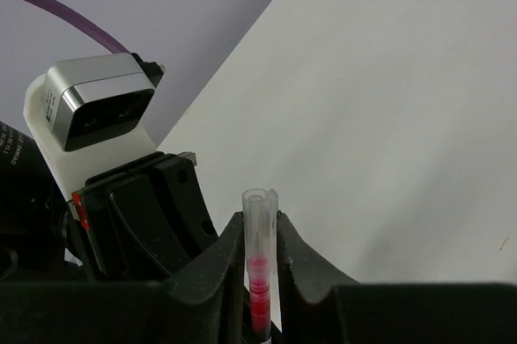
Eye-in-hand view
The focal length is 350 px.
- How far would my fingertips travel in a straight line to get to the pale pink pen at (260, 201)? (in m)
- 0.014 m.
